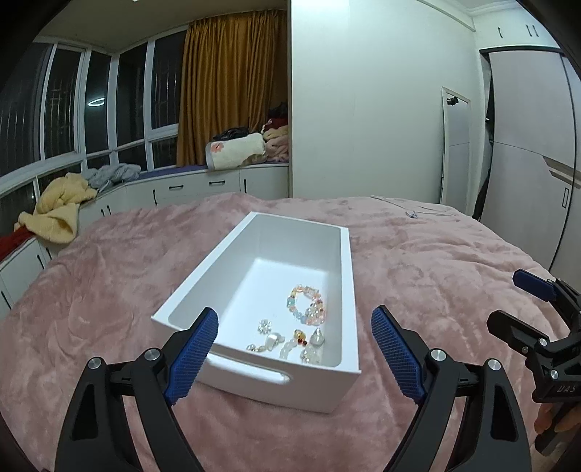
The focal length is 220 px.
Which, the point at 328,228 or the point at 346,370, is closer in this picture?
the point at 346,370

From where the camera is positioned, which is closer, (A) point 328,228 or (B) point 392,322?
(B) point 392,322

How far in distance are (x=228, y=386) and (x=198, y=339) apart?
0.157 m

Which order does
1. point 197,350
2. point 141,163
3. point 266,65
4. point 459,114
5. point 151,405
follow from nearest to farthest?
1. point 151,405
2. point 197,350
3. point 459,114
4. point 266,65
5. point 141,163

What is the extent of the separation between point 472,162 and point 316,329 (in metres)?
2.114

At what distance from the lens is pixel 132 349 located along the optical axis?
0.817ft

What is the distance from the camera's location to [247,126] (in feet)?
5.912

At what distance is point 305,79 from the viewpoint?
1029mm

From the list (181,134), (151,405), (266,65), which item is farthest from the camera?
(181,134)

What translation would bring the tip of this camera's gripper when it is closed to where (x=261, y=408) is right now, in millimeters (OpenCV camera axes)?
(-34, 140, 70)

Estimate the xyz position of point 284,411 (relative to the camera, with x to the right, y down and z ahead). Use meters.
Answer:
(-0.009, 0.177, 0.199)

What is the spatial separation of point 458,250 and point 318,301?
18.49 inches

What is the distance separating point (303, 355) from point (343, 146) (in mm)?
1305

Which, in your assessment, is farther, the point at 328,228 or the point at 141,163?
the point at 141,163

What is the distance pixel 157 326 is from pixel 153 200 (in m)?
1.828

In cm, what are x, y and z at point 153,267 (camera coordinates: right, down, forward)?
(-30.7, 3.6, 42.4)

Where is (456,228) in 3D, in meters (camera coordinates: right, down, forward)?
(0.588, -0.081, 0.640)

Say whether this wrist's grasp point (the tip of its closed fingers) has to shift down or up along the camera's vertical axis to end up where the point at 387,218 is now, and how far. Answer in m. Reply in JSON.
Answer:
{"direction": "up", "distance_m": 0.141}

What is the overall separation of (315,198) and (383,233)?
2.793 feet

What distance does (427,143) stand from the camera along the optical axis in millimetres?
1311

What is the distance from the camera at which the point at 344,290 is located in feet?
0.792

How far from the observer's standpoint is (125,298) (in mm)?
343

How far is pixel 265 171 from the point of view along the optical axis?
62.35 inches

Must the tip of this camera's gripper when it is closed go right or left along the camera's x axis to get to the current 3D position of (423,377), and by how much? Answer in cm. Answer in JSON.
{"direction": "right", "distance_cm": 4.7}

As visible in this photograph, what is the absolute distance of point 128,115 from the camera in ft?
5.570

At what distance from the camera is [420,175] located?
1425 millimetres

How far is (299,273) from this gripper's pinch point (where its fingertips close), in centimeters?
29.8
